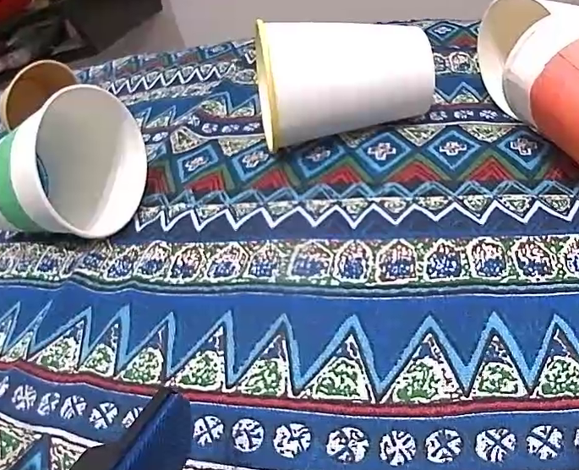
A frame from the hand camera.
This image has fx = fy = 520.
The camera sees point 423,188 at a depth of 9.4 inches.
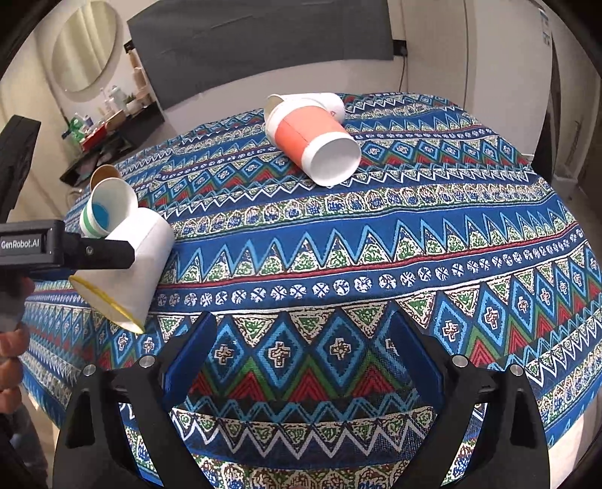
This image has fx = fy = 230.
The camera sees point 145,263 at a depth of 5.9 inches.
